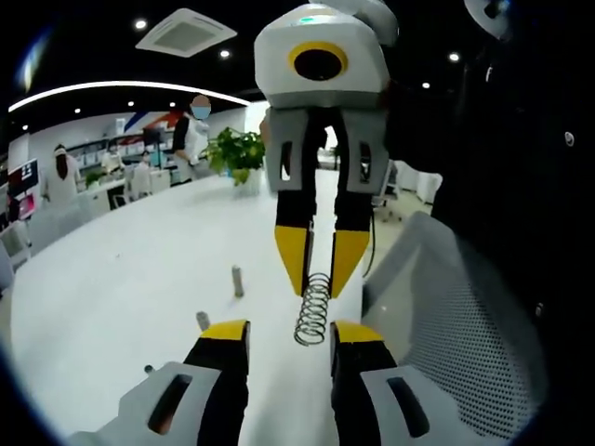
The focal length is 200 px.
How far is the spot at (324, 193) to the spot at (165, 293), in mm?
Answer: It comes to 828 millimeters.
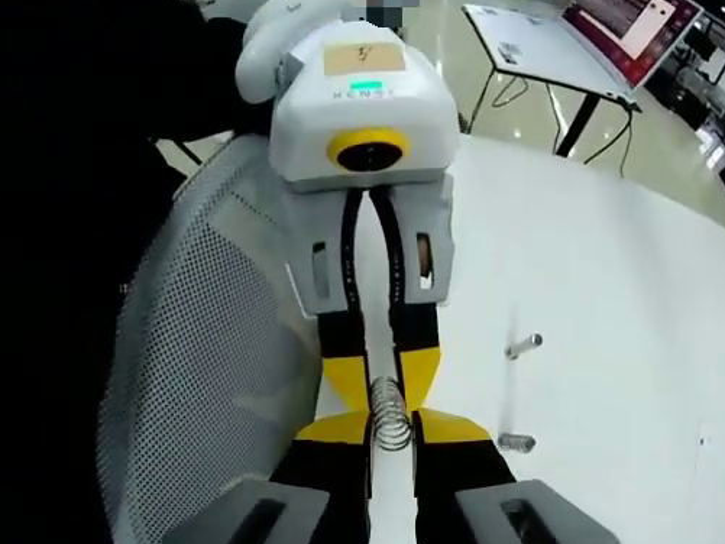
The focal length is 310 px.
How far is the spot at (165, 466) to the spot at (324, 148), in mm?
Answer: It comes to 234 millimeters.
